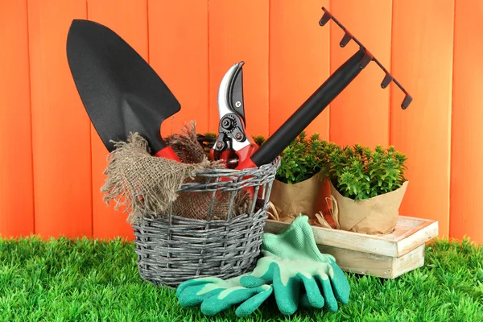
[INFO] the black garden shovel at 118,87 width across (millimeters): 78
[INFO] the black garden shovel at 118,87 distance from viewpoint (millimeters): 921
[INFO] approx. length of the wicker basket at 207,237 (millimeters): 177
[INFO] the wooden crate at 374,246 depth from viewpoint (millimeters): 913
